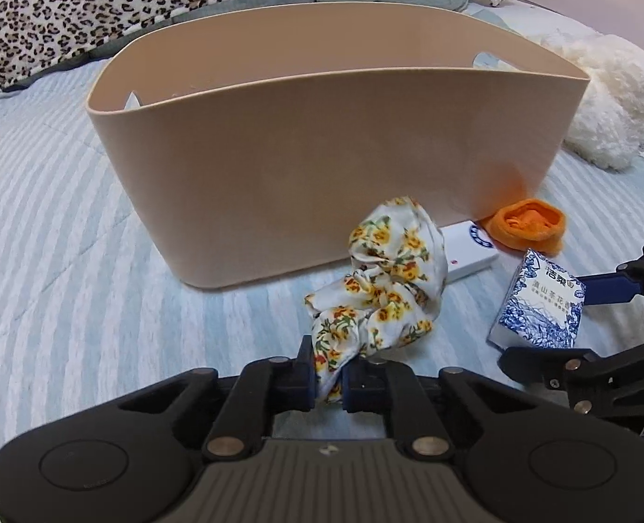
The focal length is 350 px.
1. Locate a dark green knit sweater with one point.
I don't see a dark green knit sweater.
2. the depth at the white box at 468,254? (Unit: centimeters) Answer in a sentence.
I'd estimate 18 cm.
3. Say whether the leopard-print blanket at 141,3 is located less than 30 cm from the camera that shot this. Reply YES or NO.
NO
4. Tell me how far into the scene the spot at pixel 281,258 sits, measured from the camera. (Unit: centimeters) Answer in a sentence.
I'd estimate 18 cm.
5. Is the blue-and-white tissue pack at 538,306 less than 29 cm out from the lens? Reply YES or NO.
YES
6. Tell me: the spot at pixel 86,378 or the spot at pixel 106,410, which is nearer the camera? Tell me briefly.
The spot at pixel 106,410.
7. Give me the range from the camera to the white fluffy plush. (Unit: centimeters) Answer in a sentence.
Its depth is about 25 cm.
